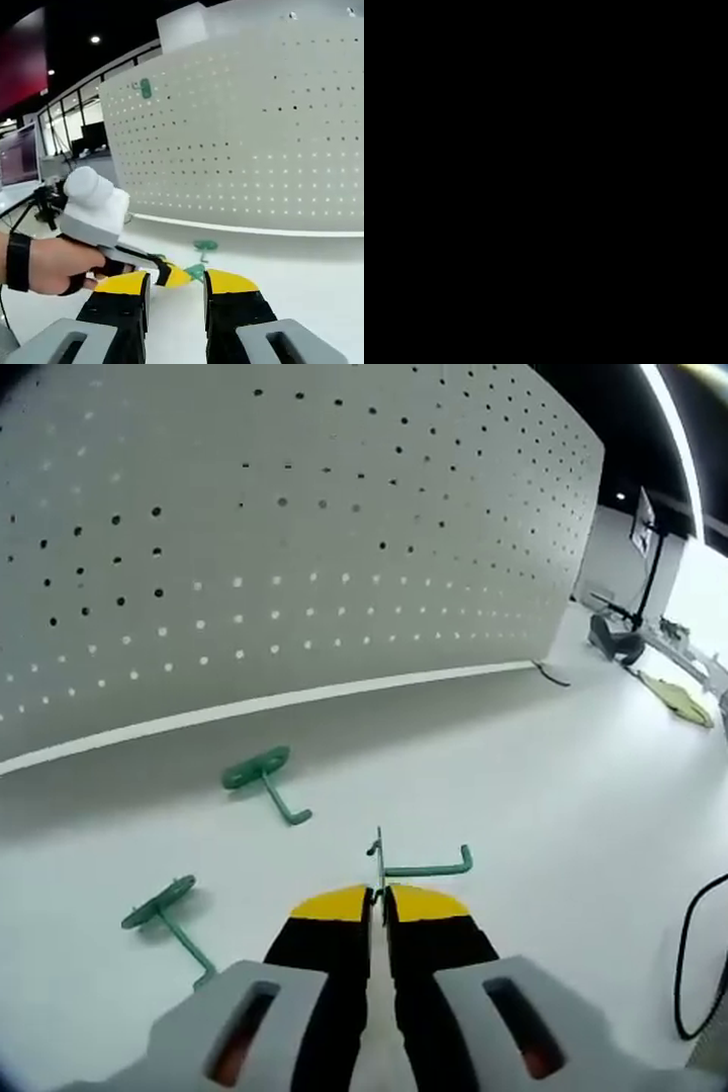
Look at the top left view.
The point at column 132, row 149 sits deeper in the scene than the green hook seen at column 149, row 87, by 9 cm.
The z-distance from the camera to the pegboard seen at column 285, row 125 is 30 cm.
From the viewpoint of this photo, the point at column 325, row 123 is 27 cm away.
In the real scene, the green hook seen at column 149, row 87 and the point at column 102, row 142 are separated by 279 cm, point to point.
Measured from the camera, the point at column 288, row 281 is 26 cm away.
The range from the camera to the point at column 321, row 50 is 23 cm.
